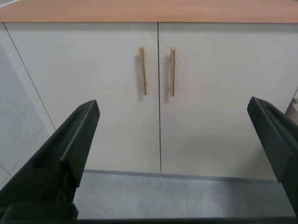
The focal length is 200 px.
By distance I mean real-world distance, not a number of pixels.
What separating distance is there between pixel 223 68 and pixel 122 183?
71.2cm

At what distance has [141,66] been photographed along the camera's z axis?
1.707 feet

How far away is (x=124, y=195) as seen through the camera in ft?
3.051

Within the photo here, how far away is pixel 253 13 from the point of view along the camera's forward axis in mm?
460

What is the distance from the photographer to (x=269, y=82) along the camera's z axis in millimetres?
547

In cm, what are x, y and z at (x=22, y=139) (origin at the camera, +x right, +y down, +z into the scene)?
(-40.6, 8.7, 66.3)

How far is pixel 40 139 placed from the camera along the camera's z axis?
0.741 metres

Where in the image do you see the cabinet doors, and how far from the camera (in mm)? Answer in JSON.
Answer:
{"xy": [163, 93], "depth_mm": 611}

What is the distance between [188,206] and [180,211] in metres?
0.040

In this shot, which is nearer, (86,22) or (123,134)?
(86,22)

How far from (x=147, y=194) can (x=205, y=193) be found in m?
0.266

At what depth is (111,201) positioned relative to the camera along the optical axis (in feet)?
3.002

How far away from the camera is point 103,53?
547mm

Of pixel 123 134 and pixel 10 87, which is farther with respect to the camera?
pixel 123 134

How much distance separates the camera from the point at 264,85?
554 millimetres

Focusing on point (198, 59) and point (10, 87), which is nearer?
point (198, 59)

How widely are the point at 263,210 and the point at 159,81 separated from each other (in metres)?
0.744

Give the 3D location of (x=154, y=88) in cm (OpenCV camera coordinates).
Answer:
(1.6, -7.0, 60.1)
